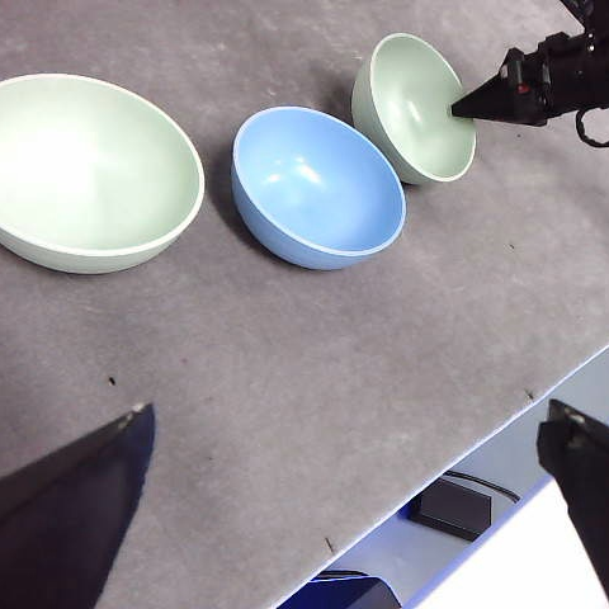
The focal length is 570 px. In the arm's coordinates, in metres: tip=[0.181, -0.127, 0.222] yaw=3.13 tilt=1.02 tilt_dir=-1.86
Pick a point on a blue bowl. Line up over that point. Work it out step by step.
Blue bowl: pixel (317, 190)
Where the gripper would land: (177, 584)
Offset right in the picture ≈ 0.063 m
Offset up in the picture ≈ 0.303 m
Picture right, in the arm's axes = (cos(yaw), sin(yaw)) = (cos(3.13), sin(3.13)) = (-1.000, 0.012)
Picture up, in the arm's axes = (-sin(yaw), cos(yaw)) = (-0.012, -1.000)
Move = offset right × picture right + offset up × picture up = 0.063 × (-1.000, 0.012) + 0.303 × (-0.012, -1.000) = (-0.067, -0.302) m
Goal = tip + move = (0.181, -0.127) + (-0.067, -0.302) = (0.114, -0.429) m
Distance to move = √((-0.067)² + (-0.302)²) = 0.309 m
Already lined up (within 0.02 m)? 0.309 ≥ 0.02, so no
